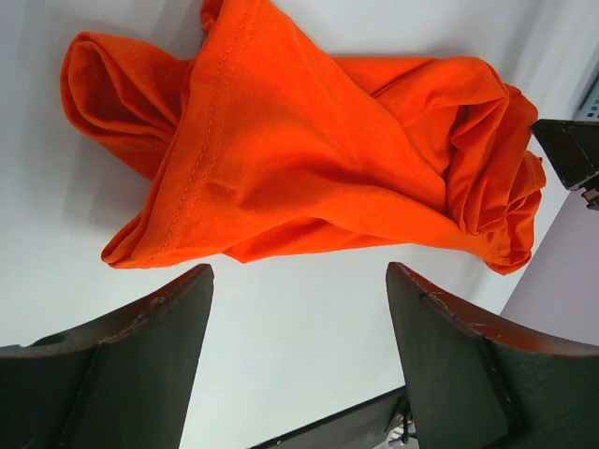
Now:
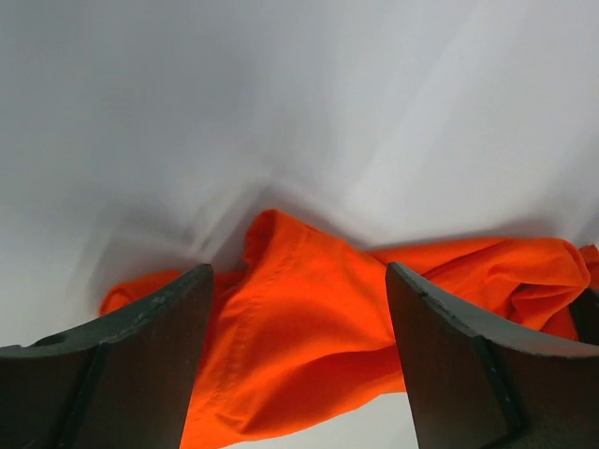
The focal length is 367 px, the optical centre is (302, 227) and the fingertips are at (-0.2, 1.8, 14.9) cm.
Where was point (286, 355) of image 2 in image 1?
[265, 133]
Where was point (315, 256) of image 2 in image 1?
[272, 21]
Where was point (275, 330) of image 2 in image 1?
[248, 102]
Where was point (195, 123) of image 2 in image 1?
out of view
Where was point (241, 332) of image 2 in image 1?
[216, 94]
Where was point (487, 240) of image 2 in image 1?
[419, 59]
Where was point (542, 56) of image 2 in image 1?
out of view
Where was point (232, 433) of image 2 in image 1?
[230, 207]
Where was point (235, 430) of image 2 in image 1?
[232, 202]
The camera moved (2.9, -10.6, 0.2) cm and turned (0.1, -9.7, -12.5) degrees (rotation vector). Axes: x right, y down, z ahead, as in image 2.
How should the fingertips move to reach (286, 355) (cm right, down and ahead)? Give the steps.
Match in image 1: (265, 133)
Lens distortion: small
With the camera's turn undone = (265, 133) rotated by (-0.1, 9.7, 12.5) degrees = (348, 134)
Disparity in y = 134 - 355 = -221 px
Pixels from centre = 134 - 227 = -93 px
Depth = (focal length · move down - pixels from centre · move ahead) / disparity = (367 · (-10.6) - (-93) · 0.2) / (-221) = (-3890.2 - (-18.6)) / (-221) = -3871.6 / (-221) = 17.5 cm
Right of the camera = (x - centre x) · depth / focal length = (286 - 302) · 17.5 / 367 = -0.8 cm
Down from the camera = (y - centre y) · depth / focal length = (355 - 227) · 17.5 / 367 = 6.1 cm
Offset = (right, down, depth) - fingertips = (-0.8, 6.1, 17.5) - (-0.2, 1.8, 14.9) = (-0.6, 4.3, 2.6) cm
Would the fingertips close on that exact spot? no
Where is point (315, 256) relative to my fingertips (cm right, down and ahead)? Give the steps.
Match in image 1: (272, 21)
Lens distortion: small
With the camera's turn undone = (272, 21) rotated by (-0.1, 9.7, 12.5) degrees = (380, 25)
Disparity in y = 25 - 256 = -231 px
Pixels from centre = 25 - 227 = -202 px
Depth = (focal length · move down - pixels from centre · move ahead) / disparity = (367 · (-10.6) - (-202) · 0.2) / (-231) = (-3890.2 - (-40.4)) / (-231) = -3849.8 / (-231) = 16.7 cm
Right of the camera = (x - centre x) · depth / focal length = (315 - 302) · 16.7 / 367 = 0.6 cm
Down from the camera = (y - centre y) · depth / focal length = (256 - 227) · 16.7 / 367 = 1.3 cm
Offset = (right, down, depth) - fingertips = (0.6, 1.3, 16.7) - (-0.2, 1.8, 14.9) = (0.8, -0.5, 1.8) cm
Would the fingertips close on that exact spot? maybe
